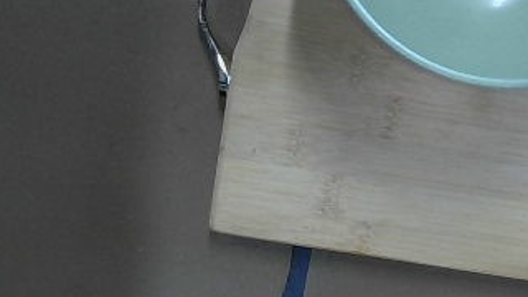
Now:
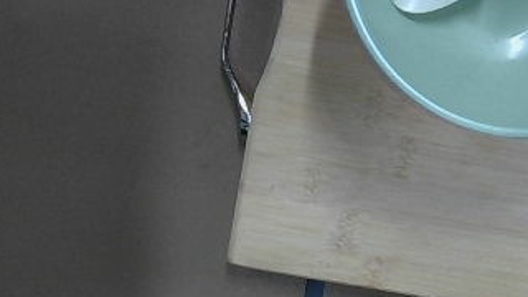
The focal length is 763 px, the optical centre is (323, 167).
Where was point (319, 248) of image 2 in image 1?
[304, 213]
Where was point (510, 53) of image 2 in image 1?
[499, 3]
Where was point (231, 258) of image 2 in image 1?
[214, 225]
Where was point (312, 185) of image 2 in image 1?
[295, 148]
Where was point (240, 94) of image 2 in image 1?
[218, 55]
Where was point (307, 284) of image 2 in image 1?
[293, 251]
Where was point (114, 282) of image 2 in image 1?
[93, 253]
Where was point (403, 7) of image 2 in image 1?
out of view
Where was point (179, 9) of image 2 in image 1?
out of view
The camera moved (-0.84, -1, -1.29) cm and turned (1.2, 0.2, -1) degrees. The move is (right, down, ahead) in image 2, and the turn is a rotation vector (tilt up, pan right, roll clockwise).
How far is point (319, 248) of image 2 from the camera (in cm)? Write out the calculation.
In image 1: (304, 213)
Lens distortion: small
Corrected for the turn = (304, 213) rotated by (-1.2, -0.2, 1) degrees = (300, 229)
Parallax in x = 300 - 319 = -19 px
Pixels from centre = 300 - 323 = -23 px
Depth = (focal length · move right - pixels from centre · move ahead) / parallax = (763 · (-0.84) - (-23) · (-1.29)) / (-19) = (-640.92 - 29.67) / (-19) = -670.59 / (-19) = 35.3 cm
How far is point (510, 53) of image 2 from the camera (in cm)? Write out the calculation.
In image 1: (499, 3)
Lens distortion: small
Corrected for the turn = (499, 3) rotated by (-1.2, -0.2, 1) degrees = (498, 23)
Parallax in y = 23 - 53 = -30 px
Pixels from centre = 23 - 167 = -144 px
Depth = (focal length · move down - pixels from centre · move ahead) / parallax = (763 · (-1) - (-144) · (-1.29)) / (-30) = (-763 - 185.76) / (-30) = -948.76 / (-30) = 31.6 cm
